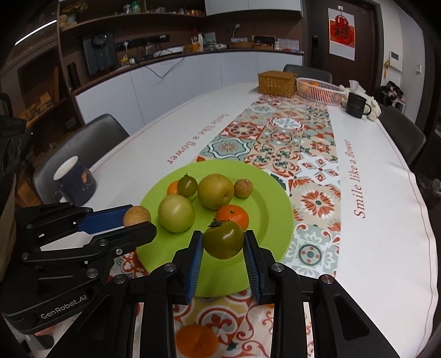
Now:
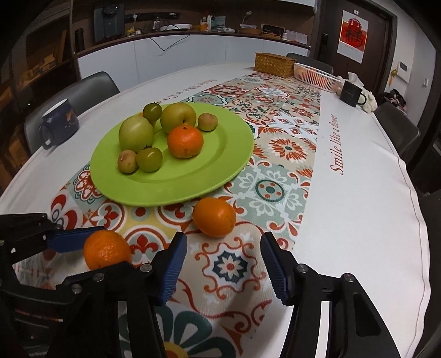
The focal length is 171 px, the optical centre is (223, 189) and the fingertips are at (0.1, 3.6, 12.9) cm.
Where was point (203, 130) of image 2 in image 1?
[240, 197]
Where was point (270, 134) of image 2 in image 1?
[300, 188]
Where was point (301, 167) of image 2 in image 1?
[332, 222]
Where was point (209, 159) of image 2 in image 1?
[256, 235]
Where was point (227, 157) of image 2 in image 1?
[274, 233]
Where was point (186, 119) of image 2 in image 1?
[226, 194]
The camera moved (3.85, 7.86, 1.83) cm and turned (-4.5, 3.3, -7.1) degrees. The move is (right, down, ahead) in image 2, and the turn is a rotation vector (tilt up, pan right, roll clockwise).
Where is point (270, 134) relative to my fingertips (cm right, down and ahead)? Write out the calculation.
Match in image 1: (300, 188)
Lens distortion: too large to triangulate
Estimated depth ≈ 25.0 cm
Right of the camera ≈ 7.4 cm
Down from the camera ≈ -8.6 cm
From the fingertips = (right, down, depth) − fingertips = (7.4, -8.6, 25.0) − (0.1, 3.6, 12.9) = (7.3, -12.2, 12.1) cm
Between the fingers? no
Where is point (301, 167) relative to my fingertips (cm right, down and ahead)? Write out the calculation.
Match in image 1: (332, 222)
Lens distortion: too large to triangulate
Estimated depth ≈ 20.3 cm
Right of the camera ≈ 10.2 cm
Down from the camera ≈ -2.8 cm
From the fingertips = (right, down, depth) − fingertips = (10.2, -2.8, 20.3) − (0.1, 3.6, 12.9) = (10.1, -6.4, 7.4) cm
Between the fingers? no
